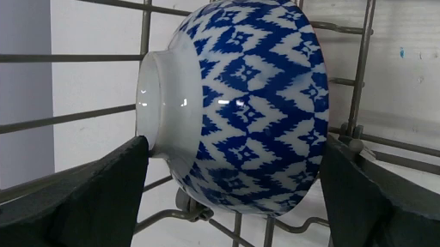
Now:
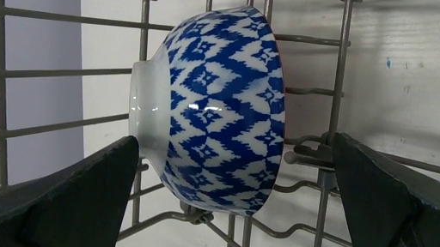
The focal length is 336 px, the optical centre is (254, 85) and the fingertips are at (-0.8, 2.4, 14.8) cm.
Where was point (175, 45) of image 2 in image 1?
[202, 34]
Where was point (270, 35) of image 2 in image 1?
[308, 27]
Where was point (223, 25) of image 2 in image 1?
[256, 14]
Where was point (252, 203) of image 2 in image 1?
[284, 205]
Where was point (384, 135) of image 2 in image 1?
[396, 125]
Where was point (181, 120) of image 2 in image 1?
[216, 119]
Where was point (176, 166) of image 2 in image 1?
[207, 169]
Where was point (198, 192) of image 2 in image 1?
[228, 196]
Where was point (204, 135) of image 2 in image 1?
[244, 135]
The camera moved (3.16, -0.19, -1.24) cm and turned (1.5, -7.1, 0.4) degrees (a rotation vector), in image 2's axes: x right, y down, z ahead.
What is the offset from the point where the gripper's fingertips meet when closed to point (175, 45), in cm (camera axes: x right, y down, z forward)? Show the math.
Match in image 1: (202, 34)
Lens distortion: small
With the camera's turn undone = (202, 34) rotated by (-1.5, 7.1, -0.4) degrees = (244, 44)
Disparity in x = 244 - 175 = 69 px
Pixels from centre = 244 - 254 = -10 px
Depth = (focal length · move right - pixels from centre · move ahead) / disparity = (336 · 3.16 - (-10) · (-1.24)) / 69 = (1061.76 - 12.4) / 69 = 1049.36 / 69 = 15.2 cm
Right of the camera = (x - centre x) · depth / focal length = (175 - 254) · 15.2 / 336 = -3.6 cm
Down from the camera = (y - centre y) · depth / focal length = (45 - 85) · 15.2 / 336 = -1.8 cm
Offset = (right, down, depth) - fingertips = (-3.6, -1.8, 15.2) - (-0.8, 2.4, 14.8) = (-2.8, -4.2, 0.4) cm
Would the fingertips close on that exact spot? no
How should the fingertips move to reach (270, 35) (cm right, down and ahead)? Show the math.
Match in image 1: (308, 27)
Lens distortion: small
With the camera's turn undone = (308, 27) rotated by (-1.5, 7.1, -0.4) degrees = (351, 34)
Disparity in x = 351 - 270 = 81 px
Pixels from centre = 351 - 254 = 97 px
Depth = (focal length · move right - pixels from centre · move ahead) / disparity = (336 · 3.16 - 97 · (-1.24)) / 81 = (1061.76 - (-120.28)) / 81 = 1182.04 / 81 = 14.6 cm
Right of the camera = (x - centre x) · depth / focal length = (270 - 254) · 14.6 / 336 = 0.7 cm
Down from the camera = (y - centre y) · depth / focal length = (35 - 85) · 14.6 / 336 = -2.2 cm
Offset = (right, down, depth) - fingertips = (0.7, -2.2, 14.6) - (-0.8, 2.4, 14.8) = (1.5, -4.6, -0.2) cm
Would the fingertips close on that exact spot? no
